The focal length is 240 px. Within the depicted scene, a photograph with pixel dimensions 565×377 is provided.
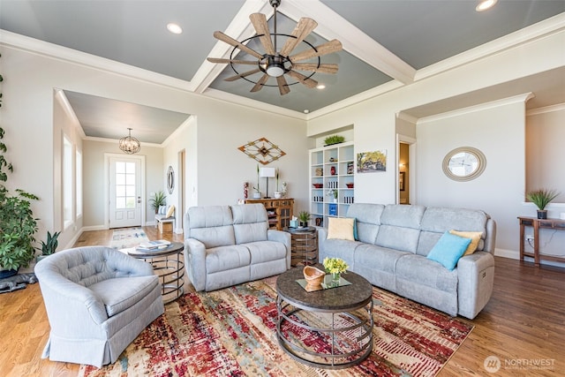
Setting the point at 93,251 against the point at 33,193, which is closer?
the point at 93,251

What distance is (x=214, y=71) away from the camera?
12.8 ft

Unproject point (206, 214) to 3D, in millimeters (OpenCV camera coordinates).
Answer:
(-1089, 365, 3494)

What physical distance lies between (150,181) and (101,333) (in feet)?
25.2

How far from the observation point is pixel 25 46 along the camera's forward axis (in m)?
3.28

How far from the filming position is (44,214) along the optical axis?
3.50m

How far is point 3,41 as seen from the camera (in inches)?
125

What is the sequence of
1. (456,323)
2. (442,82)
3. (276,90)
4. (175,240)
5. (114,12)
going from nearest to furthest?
(456,323) → (114,12) → (442,82) → (276,90) → (175,240)

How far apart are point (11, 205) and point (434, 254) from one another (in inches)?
202

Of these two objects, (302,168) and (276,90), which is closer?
(276,90)

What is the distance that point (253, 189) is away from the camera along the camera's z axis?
18.4 feet

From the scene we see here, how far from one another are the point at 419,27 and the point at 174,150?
21.1 feet

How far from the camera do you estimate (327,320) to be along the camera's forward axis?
7.70 feet

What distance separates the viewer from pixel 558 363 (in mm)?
1777

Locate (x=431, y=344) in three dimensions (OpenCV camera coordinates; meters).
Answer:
(1.20, 1.27, 1.98)

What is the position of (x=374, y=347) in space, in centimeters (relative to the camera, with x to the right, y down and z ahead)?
(74, 127, 196)

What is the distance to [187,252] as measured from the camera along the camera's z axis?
3141mm

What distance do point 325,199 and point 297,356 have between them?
4739mm

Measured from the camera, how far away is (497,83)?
3.50 metres

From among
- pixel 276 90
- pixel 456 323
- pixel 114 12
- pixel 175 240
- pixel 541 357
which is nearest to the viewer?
pixel 541 357

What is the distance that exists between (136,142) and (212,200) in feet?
11.6

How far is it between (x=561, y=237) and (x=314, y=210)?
14.9ft

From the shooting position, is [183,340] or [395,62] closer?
[183,340]
